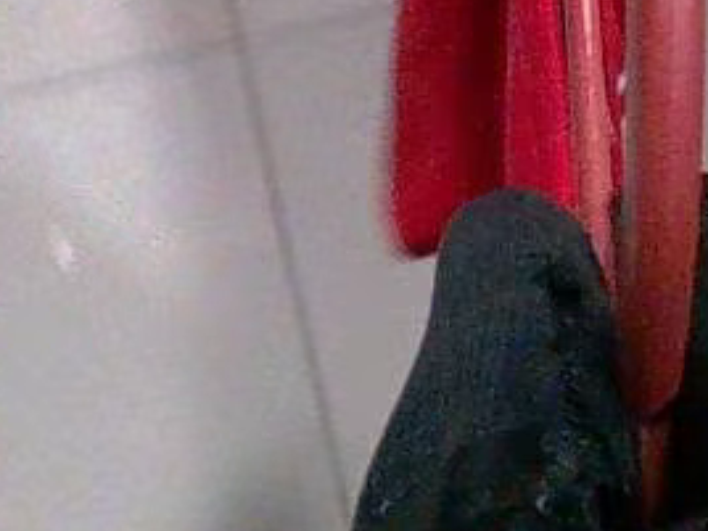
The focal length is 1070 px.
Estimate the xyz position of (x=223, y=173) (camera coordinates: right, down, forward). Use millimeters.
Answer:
(-111, -82, 950)

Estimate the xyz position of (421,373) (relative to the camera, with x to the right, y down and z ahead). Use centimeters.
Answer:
(0.4, 0.7, 6.8)

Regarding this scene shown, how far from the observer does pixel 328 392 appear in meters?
0.85

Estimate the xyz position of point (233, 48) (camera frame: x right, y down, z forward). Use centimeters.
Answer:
(-11.1, -20.5, 100.9)

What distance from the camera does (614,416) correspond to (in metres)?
0.06

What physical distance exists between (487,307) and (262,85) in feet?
3.08

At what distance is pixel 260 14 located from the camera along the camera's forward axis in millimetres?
1025

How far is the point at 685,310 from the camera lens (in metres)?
0.06

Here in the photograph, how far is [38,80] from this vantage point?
1.01 metres

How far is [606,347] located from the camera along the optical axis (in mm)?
67

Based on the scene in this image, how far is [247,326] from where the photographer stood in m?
0.89

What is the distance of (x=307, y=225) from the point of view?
918 mm

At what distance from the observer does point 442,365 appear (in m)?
0.07
